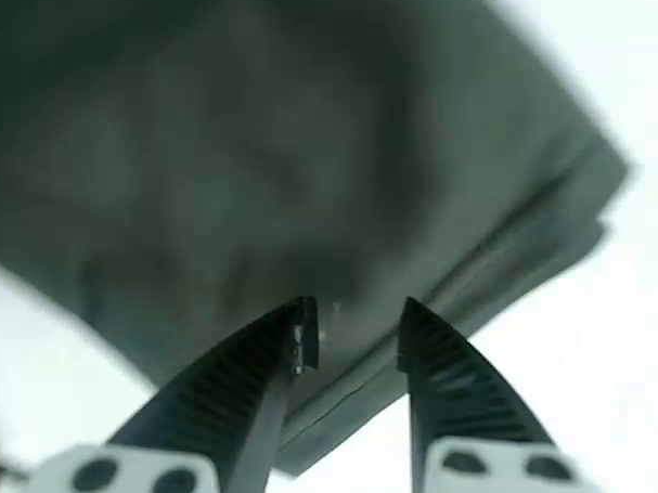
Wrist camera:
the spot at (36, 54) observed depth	14.5 centimetres
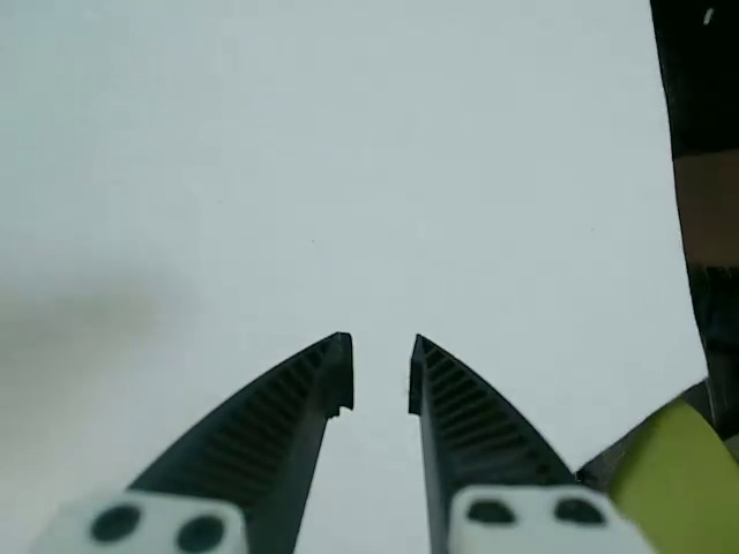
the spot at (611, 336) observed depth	27.4 centimetres
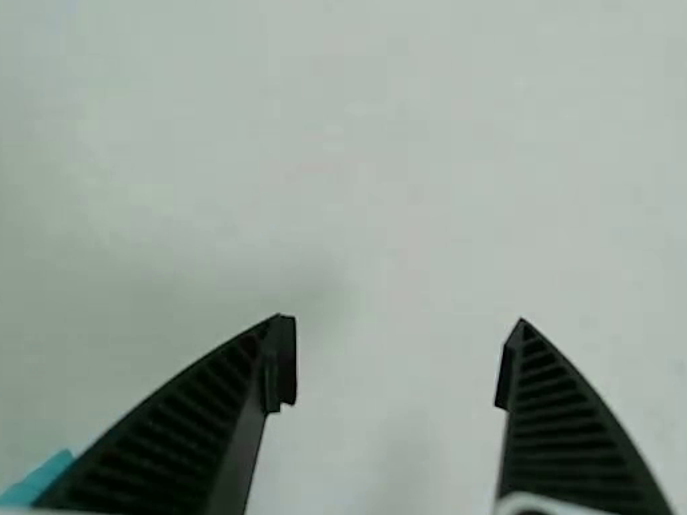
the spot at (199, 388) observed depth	10.3 centimetres
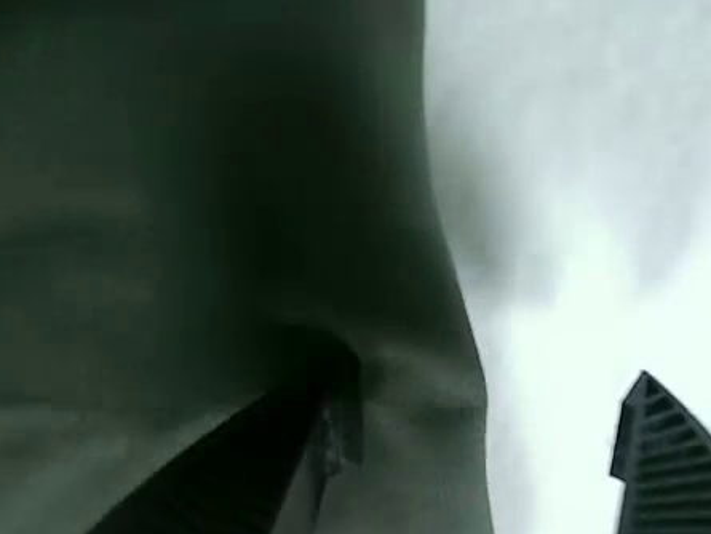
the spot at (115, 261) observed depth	12.5 centimetres
